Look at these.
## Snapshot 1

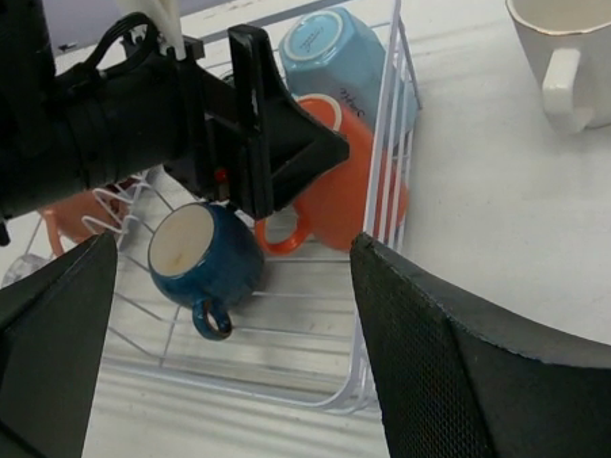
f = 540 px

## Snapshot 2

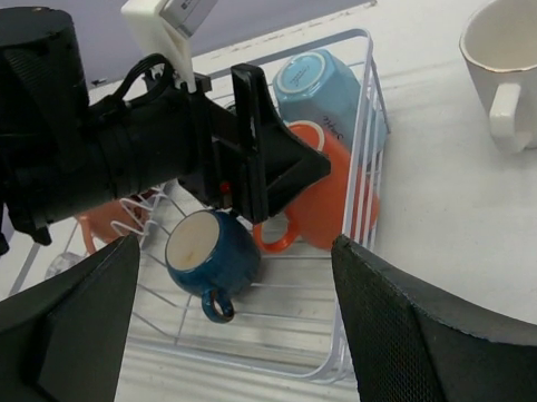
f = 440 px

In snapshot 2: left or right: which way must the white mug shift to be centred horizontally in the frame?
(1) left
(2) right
1
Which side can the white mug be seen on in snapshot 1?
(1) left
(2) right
2
